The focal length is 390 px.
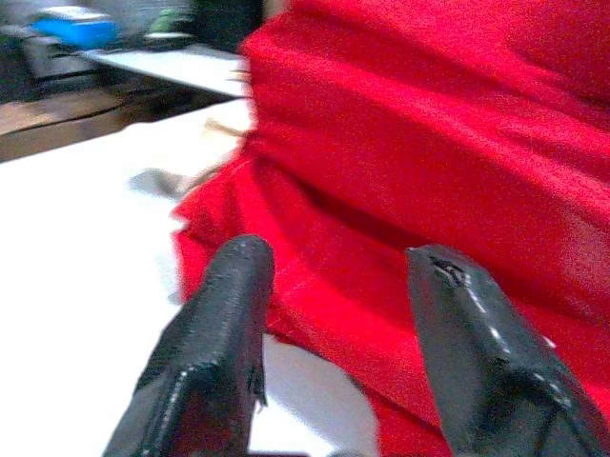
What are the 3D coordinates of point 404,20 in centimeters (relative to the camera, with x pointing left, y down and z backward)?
(-4.7, -10.2, -18.4)

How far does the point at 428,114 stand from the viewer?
17.4 cm

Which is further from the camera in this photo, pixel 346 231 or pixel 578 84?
pixel 346 231

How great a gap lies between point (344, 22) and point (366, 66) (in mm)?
28

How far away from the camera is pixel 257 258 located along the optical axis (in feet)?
0.29

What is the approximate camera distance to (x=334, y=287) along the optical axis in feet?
0.77

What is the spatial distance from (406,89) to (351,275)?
0.11m

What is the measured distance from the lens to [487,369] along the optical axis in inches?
2.44

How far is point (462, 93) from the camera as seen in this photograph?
0.17 m

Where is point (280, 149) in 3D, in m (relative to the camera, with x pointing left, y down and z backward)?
(0.019, -0.056, -0.262)

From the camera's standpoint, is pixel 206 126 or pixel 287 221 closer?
pixel 287 221

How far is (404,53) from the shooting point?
186mm

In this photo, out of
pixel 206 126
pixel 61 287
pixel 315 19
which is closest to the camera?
pixel 315 19

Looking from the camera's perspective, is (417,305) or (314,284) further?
(314,284)

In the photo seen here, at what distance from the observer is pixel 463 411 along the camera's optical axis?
7.0 cm

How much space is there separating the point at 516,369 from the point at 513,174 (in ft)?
0.39

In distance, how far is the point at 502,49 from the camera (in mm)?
166

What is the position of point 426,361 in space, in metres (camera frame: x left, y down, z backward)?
(-0.027, 0.029, -0.087)

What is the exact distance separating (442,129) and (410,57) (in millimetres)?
44

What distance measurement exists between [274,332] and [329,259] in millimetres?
84

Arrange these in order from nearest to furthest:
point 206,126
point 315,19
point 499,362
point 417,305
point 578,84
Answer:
point 499,362
point 417,305
point 578,84
point 315,19
point 206,126

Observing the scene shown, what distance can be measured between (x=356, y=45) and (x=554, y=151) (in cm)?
11.2

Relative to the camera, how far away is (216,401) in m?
0.06
